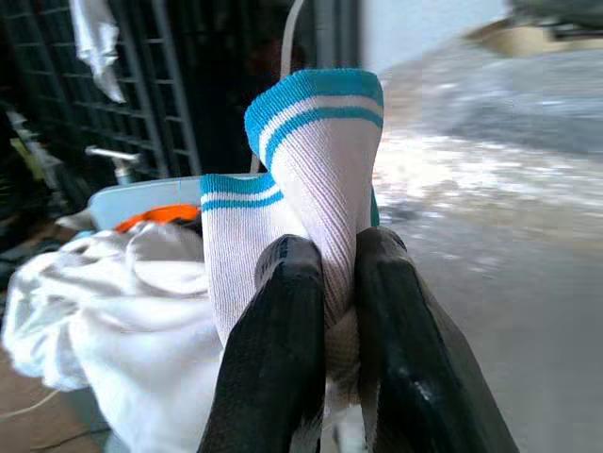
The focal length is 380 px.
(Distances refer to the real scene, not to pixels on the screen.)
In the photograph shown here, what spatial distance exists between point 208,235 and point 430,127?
0.207 metres

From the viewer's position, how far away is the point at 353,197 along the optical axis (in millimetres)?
82

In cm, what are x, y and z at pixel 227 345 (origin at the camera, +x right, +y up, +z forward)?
(-1.2, -2.0, 6.4)

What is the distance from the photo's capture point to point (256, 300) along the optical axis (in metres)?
0.067

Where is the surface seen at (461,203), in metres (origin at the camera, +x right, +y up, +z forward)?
(0.102, 0.012, 0.248)

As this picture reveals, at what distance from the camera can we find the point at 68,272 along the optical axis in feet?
1.610

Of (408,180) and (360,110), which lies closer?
(360,110)

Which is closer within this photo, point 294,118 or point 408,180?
point 294,118

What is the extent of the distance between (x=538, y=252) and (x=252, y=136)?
0.197m

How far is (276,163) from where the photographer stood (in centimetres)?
8.7

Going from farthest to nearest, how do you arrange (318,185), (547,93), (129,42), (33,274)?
(129,42) > (33,274) > (547,93) > (318,185)

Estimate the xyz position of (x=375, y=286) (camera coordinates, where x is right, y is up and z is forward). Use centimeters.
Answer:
(1.3, -1.1, 6.8)

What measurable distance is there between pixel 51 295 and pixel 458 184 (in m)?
0.481

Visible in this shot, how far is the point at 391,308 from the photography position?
6.4 centimetres

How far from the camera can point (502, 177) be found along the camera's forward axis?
234 millimetres

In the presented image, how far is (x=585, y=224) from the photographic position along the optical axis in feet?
0.677

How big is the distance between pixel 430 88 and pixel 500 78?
0.170 ft

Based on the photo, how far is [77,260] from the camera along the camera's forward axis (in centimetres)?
50.6

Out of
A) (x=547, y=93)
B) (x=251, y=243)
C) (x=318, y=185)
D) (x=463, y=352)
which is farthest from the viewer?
(x=547, y=93)

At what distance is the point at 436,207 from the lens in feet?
0.848

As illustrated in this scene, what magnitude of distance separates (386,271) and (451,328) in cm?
1.4

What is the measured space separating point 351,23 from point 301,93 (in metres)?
0.868

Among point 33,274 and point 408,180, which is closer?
point 408,180
